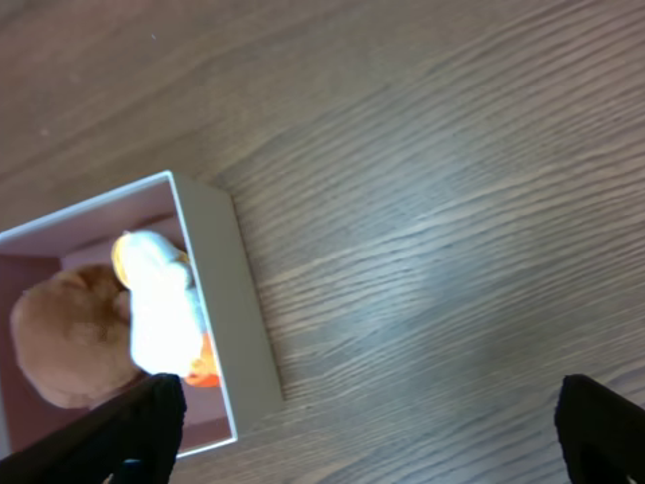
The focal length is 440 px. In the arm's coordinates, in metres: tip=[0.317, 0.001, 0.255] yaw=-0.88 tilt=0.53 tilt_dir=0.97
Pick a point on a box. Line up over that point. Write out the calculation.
Box: at (4, 256)
Going straight down, the gripper lands at: (416, 309)
Gap right in the image ≈ -0.345 m
Gap up in the image ≈ 0.040 m
Image right, in the arm's axes = (cos(yaw), sin(yaw)) = (cos(-0.88), sin(-0.88)) = (0.637, -0.771)
Image up, in the arm's axes = (-sin(yaw), cos(yaw)) = (0.771, 0.637)
Move = gap right * image right + gap up * image up = -0.345 * (0.637, -0.771) + 0.040 * (0.771, 0.637) = (-0.189, 0.291) m
Target = tip + move = (0.317, 0.001) + (-0.189, 0.291) = (0.128, 0.292) m
Distance to move = sqrt((-0.189)^2 + 0.291^2) = 0.347 m
Already lined up (within 0.02 m)? 0.347 >= 0.02, so no
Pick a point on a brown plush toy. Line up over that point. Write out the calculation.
Brown plush toy: at (73, 311)
Going straight down, the gripper lands at: (416, 309)
Gap right in the image ≈ -0.258 m
Gap up in the image ≈ -0.002 m
Image right, in the arm's axes = (cos(yaw), sin(yaw)) = (cos(-0.88), sin(-0.88)) = (0.637, -0.771)
Image up, in the arm's axes = (-sin(yaw), cos(yaw)) = (0.771, 0.637)
Move = gap right * image right + gap up * image up = -0.258 * (0.637, -0.771) + (-0.002) * (0.771, 0.637) = (-0.166, 0.198) m
Target = tip + move = (0.317, 0.001) + (-0.166, 0.198) = (0.151, 0.199) m
Distance to move = sqrt((-0.166)^2 + 0.198^2) = 0.258 m
Already lined up (within 0.02 m)? 0.258 >= 0.02, so no
